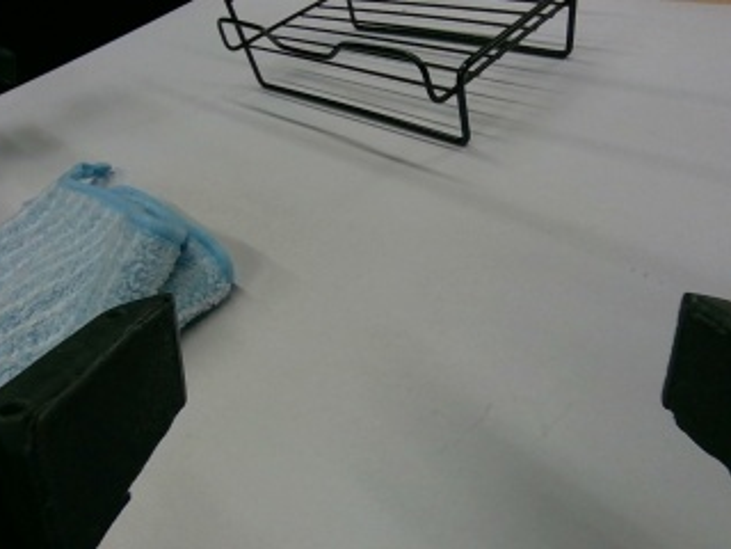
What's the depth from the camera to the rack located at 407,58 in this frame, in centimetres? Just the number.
32.9
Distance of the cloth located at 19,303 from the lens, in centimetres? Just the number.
23.6
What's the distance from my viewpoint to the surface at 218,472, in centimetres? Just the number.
16.8
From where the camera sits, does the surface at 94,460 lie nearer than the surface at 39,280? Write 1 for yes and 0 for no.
1
